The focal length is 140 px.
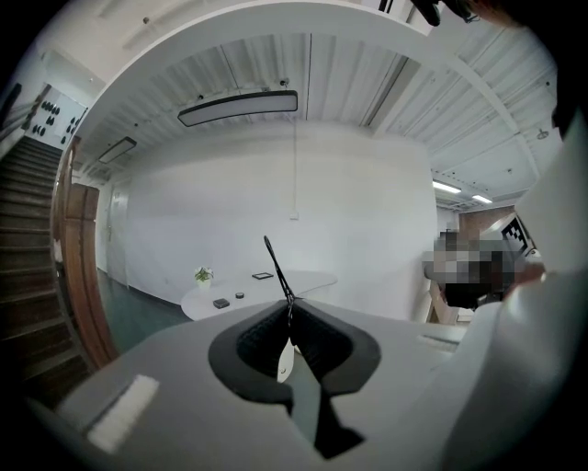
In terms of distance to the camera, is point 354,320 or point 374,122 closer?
point 354,320

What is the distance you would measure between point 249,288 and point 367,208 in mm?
1461

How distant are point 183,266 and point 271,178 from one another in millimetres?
1575

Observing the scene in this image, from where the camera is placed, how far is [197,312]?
0.504 m

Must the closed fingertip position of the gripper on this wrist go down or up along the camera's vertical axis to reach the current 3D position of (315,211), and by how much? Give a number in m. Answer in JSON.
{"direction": "up", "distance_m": 0.295}

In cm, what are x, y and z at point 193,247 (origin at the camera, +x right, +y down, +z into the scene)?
(-122.8, 18.4, 150.7)

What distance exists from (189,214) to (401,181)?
278.2 centimetres

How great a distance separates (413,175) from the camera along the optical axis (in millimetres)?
1501

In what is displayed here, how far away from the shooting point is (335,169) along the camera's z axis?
1.505m

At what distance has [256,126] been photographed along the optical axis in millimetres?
1553

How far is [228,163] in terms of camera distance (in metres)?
1.537

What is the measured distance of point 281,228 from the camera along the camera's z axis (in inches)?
58.60

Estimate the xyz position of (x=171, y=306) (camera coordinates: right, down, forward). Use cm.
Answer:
(-167.4, 102.3, 142.1)

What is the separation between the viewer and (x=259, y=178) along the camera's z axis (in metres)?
1.518

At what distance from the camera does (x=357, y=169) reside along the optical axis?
150.2cm

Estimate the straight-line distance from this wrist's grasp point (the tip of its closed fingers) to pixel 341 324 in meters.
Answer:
0.051

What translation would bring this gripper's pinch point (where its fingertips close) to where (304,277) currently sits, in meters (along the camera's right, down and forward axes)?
(0.102, 0.340, 1.084)

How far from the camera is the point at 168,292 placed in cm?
148.3

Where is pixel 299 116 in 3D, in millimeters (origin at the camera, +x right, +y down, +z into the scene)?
(91, -1537, 1502)

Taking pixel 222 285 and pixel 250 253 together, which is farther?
pixel 250 253

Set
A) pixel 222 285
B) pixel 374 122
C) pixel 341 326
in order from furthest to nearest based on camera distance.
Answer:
pixel 374 122
pixel 222 285
pixel 341 326

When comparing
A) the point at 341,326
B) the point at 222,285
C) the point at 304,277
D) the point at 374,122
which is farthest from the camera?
the point at 374,122

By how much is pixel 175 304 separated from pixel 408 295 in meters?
3.158

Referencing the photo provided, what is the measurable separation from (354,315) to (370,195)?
5.726ft

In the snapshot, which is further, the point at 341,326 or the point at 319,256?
the point at 319,256

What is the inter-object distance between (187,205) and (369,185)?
2.294 m

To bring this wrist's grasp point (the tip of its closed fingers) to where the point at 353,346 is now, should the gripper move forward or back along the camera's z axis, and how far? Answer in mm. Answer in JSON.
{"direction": "back", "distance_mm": 65}
